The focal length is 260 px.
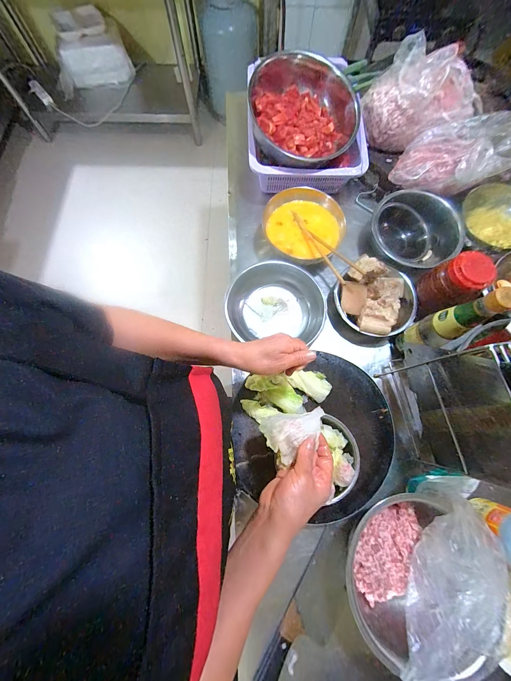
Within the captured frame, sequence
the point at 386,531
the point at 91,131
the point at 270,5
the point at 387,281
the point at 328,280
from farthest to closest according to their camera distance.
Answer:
the point at 91,131 > the point at 270,5 > the point at 328,280 > the point at 387,281 > the point at 386,531

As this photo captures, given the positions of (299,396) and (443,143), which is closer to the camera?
(299,396)

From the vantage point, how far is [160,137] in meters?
1.70

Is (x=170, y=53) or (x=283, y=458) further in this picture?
(x=170, y=53)

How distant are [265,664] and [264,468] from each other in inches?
11.93

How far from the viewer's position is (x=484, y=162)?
20.28 inches

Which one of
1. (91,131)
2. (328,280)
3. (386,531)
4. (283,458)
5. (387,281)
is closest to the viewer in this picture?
(283,458)

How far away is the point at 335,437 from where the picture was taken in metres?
0.49

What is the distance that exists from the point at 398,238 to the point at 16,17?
7.197 feet

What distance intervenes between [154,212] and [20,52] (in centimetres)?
109.3

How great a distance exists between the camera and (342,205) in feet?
2.34

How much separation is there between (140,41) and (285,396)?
2186 mm

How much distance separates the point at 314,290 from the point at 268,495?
40.9 cm

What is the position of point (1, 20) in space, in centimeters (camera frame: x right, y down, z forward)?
(-129.6, -163.2, 132.4)

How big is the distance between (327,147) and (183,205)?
4.040 ft

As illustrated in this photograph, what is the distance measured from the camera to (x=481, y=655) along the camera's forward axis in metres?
0.37

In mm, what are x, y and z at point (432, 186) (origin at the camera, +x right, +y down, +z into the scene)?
(417, -363, 612)

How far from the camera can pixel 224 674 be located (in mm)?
262

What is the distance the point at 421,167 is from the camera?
1.944 feet

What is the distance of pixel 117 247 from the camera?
1749 millimetres

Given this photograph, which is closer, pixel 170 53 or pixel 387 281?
pixel 387 281

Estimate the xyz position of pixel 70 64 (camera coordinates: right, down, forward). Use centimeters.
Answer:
(-106.0, -157.7, 148.8)

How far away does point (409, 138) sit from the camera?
62.3 centimetres
